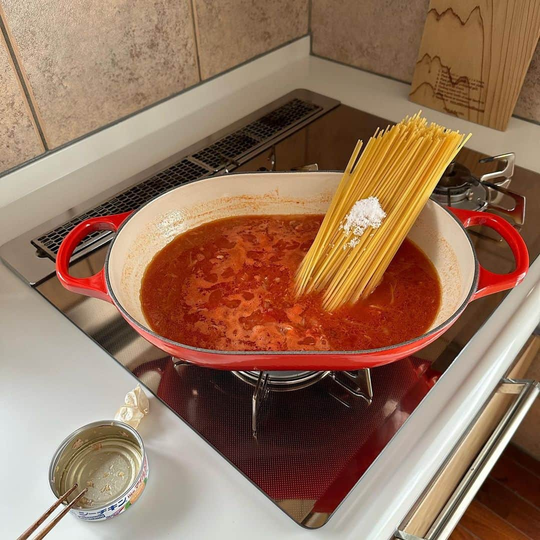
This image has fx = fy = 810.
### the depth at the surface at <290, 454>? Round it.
about 57 cm

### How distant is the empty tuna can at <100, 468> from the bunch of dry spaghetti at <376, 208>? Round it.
about 27 cm

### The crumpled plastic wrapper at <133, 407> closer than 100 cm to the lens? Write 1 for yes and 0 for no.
1

